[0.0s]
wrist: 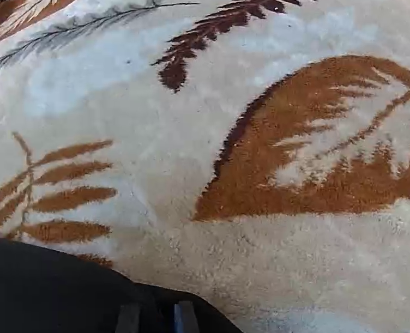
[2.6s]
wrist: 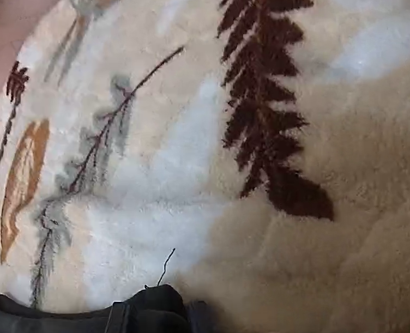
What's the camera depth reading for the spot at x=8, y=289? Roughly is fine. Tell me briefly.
Approximately 278 millimetres.

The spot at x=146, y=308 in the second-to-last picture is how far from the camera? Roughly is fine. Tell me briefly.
Around 114 millimetres.

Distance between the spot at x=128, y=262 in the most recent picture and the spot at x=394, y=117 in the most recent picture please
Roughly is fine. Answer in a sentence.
It's about 125 millimetres.

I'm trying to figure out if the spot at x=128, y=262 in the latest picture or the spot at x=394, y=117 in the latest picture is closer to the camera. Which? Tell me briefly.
the spot at x=394, y=117 in the latest picture

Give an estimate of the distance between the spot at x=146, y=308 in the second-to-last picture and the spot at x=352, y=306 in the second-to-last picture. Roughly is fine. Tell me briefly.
Roughly 78 millimetres in a straight line.

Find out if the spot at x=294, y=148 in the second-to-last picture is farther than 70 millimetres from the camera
Yes.

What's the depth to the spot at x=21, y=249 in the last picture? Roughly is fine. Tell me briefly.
About 266 millimetres from the camera.

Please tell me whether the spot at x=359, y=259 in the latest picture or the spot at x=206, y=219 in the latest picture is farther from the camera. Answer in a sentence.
The spot at x=206, y=219 in the latest picture lies farther out.

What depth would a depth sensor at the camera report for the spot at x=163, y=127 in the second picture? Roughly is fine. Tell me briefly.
Depth: 156 millimetres.

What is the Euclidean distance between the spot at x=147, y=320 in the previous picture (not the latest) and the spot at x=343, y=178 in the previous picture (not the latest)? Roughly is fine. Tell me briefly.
About 101 millimetres.

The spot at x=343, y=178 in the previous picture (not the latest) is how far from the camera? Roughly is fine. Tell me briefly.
139 millimetres, roughly.

